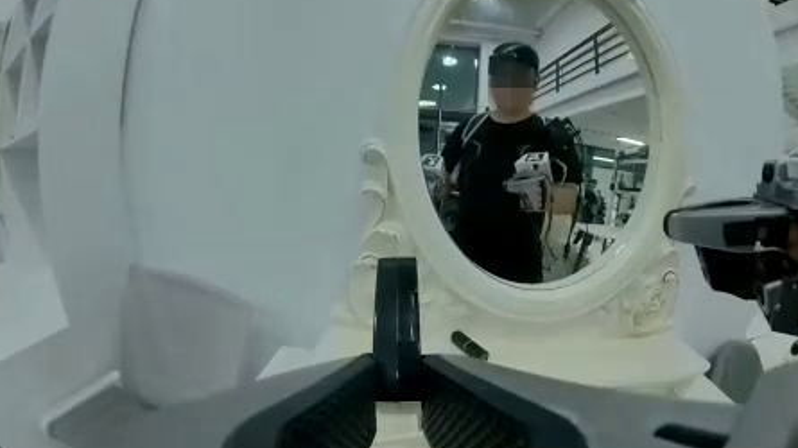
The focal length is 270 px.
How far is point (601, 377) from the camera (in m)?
0.339
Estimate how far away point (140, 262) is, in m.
0.604
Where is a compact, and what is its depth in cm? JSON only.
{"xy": [395, 309], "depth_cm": 11.7}
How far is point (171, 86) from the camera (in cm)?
51.1
